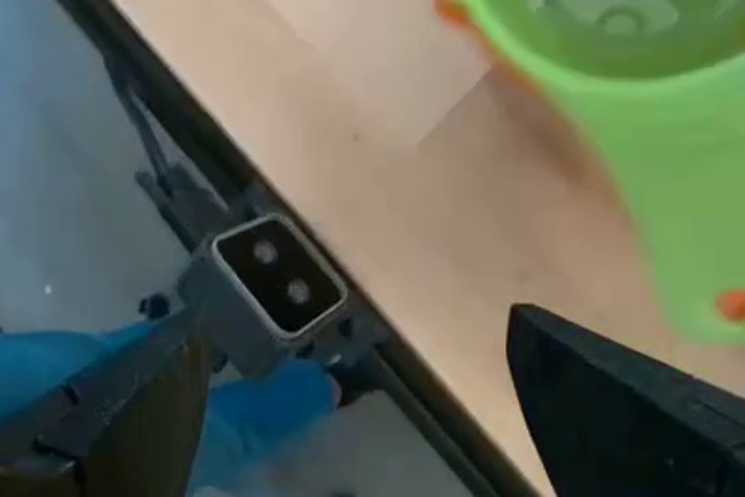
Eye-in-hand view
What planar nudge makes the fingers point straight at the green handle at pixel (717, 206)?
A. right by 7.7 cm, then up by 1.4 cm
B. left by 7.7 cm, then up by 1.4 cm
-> A
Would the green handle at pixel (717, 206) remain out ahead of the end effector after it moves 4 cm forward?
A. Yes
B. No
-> B
